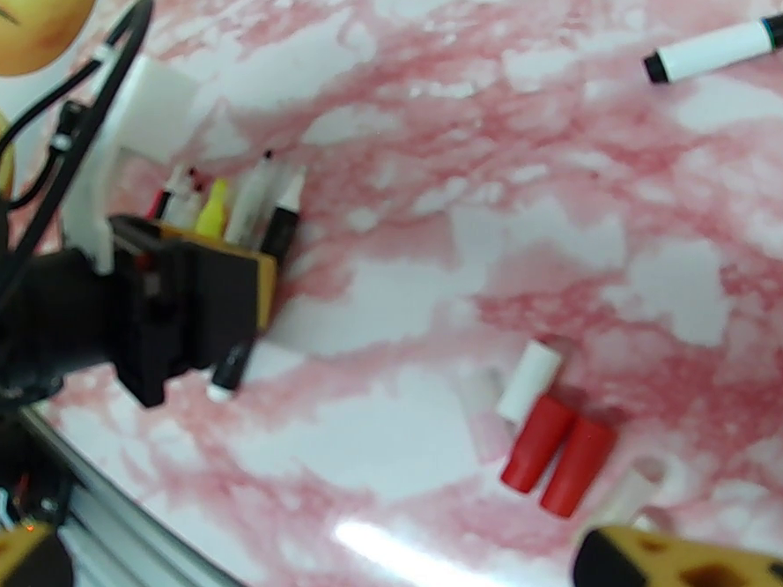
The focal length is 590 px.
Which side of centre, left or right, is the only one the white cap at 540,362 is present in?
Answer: right
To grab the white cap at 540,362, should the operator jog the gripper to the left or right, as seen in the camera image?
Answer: right
